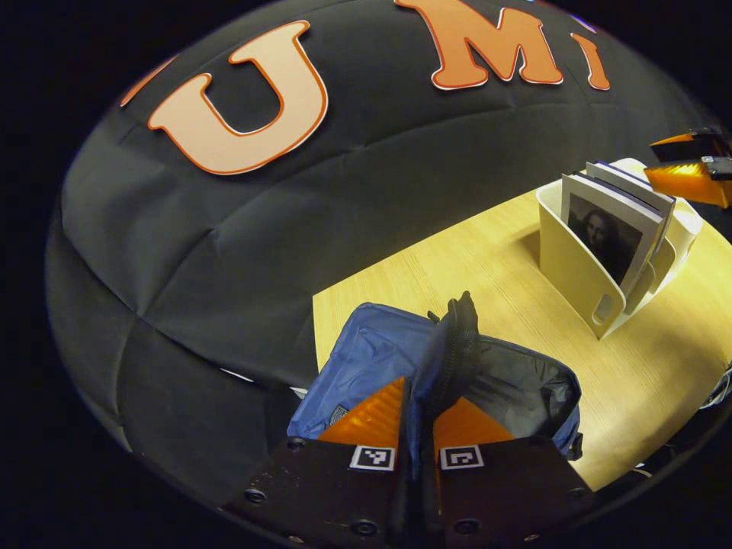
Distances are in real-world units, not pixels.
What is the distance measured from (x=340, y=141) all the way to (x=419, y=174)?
181mm

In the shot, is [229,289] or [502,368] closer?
[502,368]

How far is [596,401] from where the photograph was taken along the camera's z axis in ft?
0.621

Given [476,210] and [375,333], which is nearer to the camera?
[375,333]

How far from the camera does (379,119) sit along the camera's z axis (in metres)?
0.335

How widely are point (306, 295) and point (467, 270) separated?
1.404 feet

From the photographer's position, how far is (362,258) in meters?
0.621

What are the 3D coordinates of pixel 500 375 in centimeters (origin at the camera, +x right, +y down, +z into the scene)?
(16.5, 14.7, 24.9)

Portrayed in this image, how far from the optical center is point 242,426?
44.6 centimetres

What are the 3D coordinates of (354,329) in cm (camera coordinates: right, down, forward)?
(-2.0, 10.0, 38.7)

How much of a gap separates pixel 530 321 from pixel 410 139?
1.423ft

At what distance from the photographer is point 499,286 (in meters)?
0.430

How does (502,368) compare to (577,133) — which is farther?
(577,133)

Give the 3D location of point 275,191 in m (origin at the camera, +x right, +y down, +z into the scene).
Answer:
(-0.174, -0.173, 0.412)

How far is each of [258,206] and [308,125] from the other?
0.633ft

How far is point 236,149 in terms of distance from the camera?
12.35 inches

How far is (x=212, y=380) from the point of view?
18.45 inches

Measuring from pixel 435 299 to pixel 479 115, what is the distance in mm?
446

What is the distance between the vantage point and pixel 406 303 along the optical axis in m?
0.511

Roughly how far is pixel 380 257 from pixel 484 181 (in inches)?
13.61

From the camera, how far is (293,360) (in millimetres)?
751
